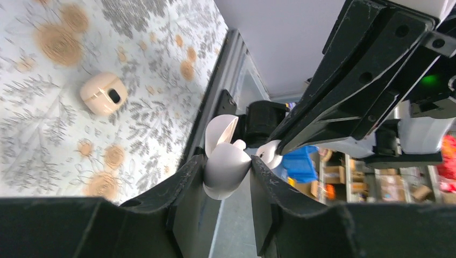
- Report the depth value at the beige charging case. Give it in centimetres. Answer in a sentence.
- Its depth is about 26.9 centimetres.
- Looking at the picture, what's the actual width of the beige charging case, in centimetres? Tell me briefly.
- 5.1 centimetres or so.
